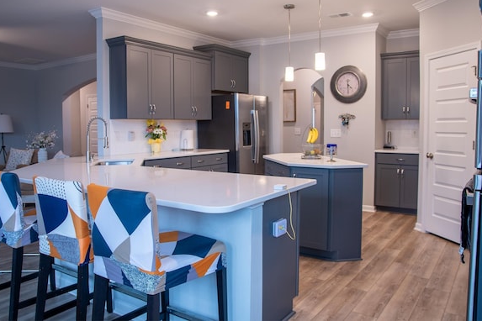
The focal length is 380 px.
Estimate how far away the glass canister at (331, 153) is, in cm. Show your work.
Endpoints: (332, 143), (331, 161)
True size ≈ 18.3 cm
Size in pixels = √((332 − 331)² + (161 − 143)²) = 18 px
Depth = focal length × true size / size in pixels = 380 × 18.3 / 18 = 386.3 cm
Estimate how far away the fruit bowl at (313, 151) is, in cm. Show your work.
Endpoints: (302, 148), (323, 148)
True size ≈ 22.7 cm
Size in pixels = 323 − 302 = 21 px
Depth = focal length × true size / size in pixels = 380 × 22.7 / 21 = 410.8 cm
